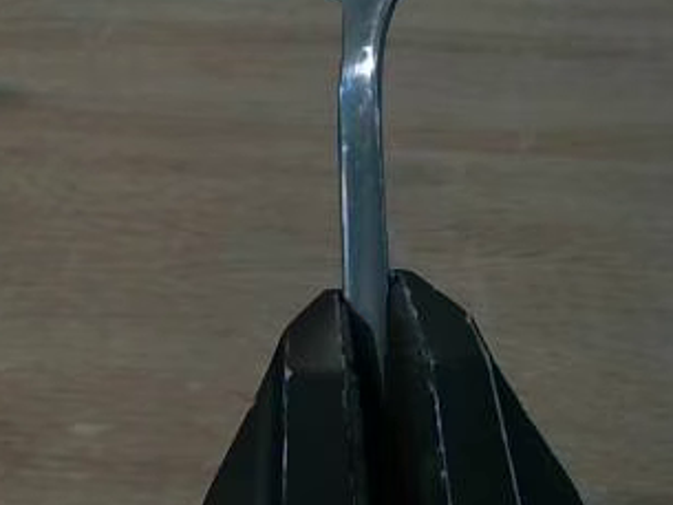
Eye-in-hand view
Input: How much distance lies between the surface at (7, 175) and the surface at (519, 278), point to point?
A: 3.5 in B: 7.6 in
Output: B
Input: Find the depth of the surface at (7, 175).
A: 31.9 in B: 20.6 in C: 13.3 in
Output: C
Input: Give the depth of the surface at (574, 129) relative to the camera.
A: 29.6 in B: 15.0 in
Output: B
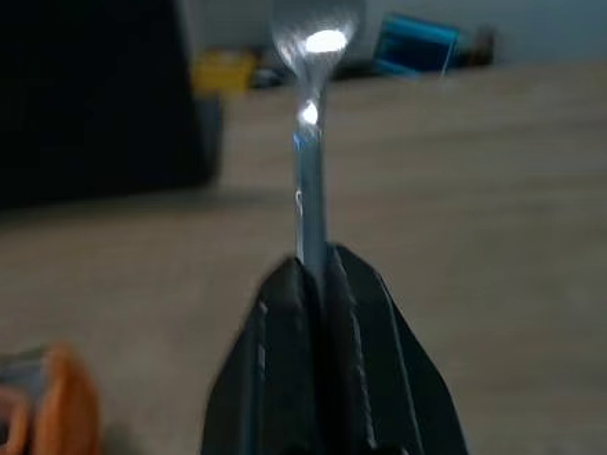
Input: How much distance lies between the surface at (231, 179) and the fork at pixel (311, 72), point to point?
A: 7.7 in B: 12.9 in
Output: B
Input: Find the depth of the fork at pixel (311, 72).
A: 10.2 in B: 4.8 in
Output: B
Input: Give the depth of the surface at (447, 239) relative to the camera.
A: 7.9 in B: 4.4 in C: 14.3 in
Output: C
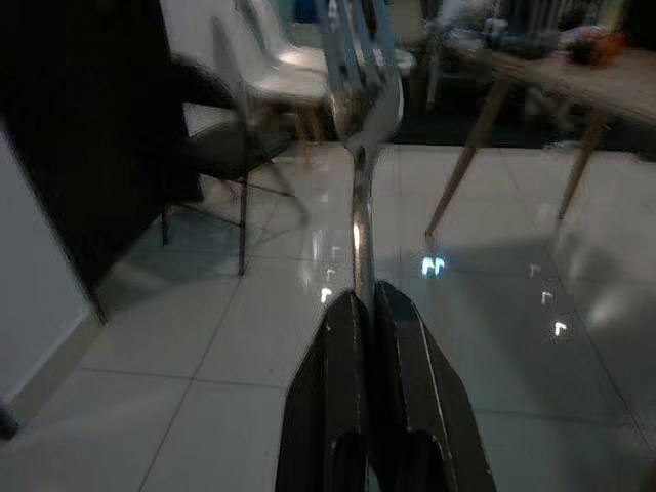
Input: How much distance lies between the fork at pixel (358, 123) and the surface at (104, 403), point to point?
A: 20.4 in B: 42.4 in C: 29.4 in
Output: B
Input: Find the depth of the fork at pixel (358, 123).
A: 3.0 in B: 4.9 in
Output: B
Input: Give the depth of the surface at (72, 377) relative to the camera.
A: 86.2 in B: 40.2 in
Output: B
